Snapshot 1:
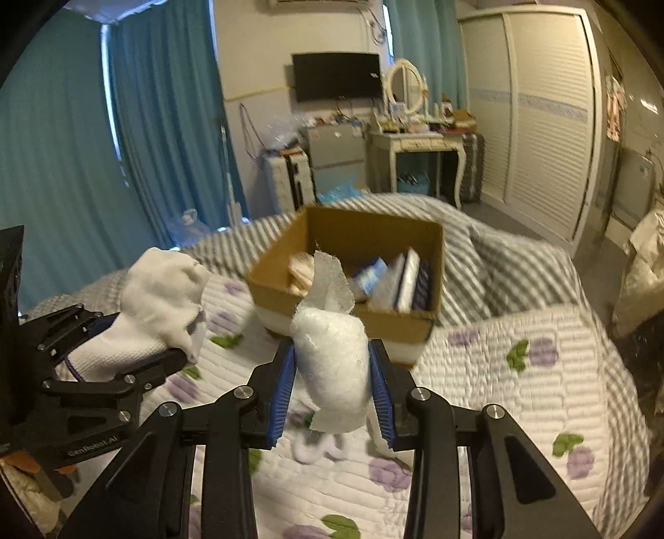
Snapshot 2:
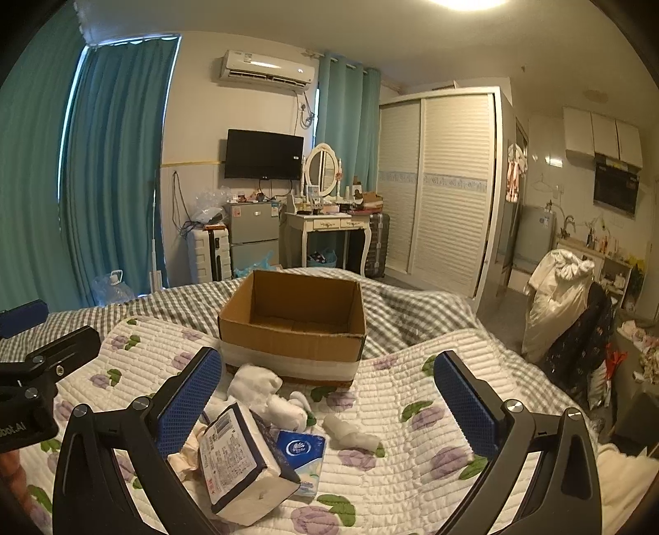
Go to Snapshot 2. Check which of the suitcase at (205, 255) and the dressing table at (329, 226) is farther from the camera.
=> The dressing table.
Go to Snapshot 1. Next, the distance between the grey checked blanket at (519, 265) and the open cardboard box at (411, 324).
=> 22.1 cm.
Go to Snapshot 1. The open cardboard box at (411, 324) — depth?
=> 24.2 cm.
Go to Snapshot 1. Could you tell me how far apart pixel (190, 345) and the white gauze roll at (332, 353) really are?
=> 10.3 cm.
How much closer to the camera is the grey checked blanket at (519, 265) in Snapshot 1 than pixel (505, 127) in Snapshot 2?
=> 120.7 cm.
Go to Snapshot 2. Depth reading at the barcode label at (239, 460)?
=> 16.6 cm.
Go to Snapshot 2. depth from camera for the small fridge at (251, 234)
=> 184.1 cm.
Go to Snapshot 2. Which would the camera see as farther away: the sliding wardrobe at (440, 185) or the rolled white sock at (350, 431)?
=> The sliding wardrobe.
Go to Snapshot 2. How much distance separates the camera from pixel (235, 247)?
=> 178.1 cm.
